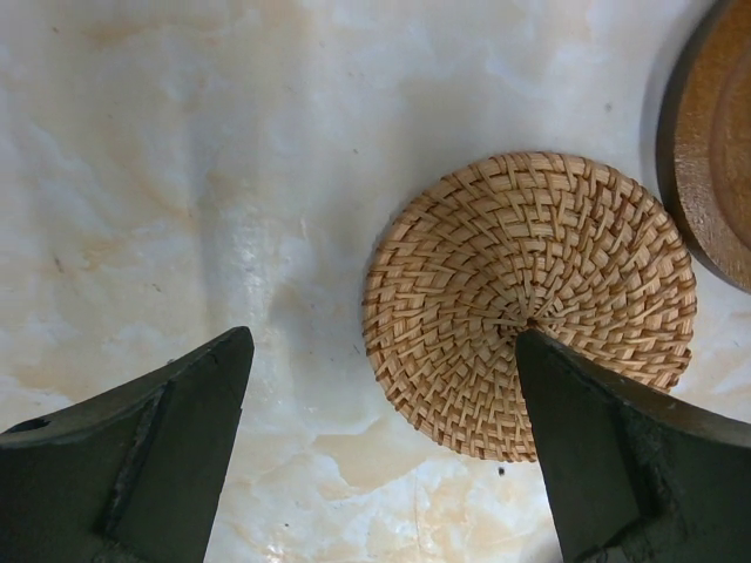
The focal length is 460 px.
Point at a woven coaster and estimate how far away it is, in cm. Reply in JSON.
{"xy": [528, 293], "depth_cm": 14.6}
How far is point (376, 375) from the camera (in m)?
0.160
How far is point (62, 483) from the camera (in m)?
0.064
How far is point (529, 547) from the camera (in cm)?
17.7
